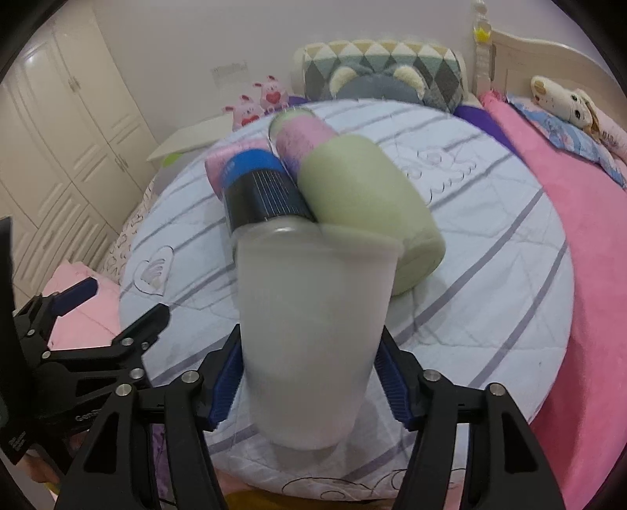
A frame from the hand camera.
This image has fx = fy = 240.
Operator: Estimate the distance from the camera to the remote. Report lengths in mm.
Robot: Remote not visible
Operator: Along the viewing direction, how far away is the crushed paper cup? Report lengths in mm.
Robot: Not found
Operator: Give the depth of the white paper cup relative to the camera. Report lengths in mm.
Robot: 81 millimeters
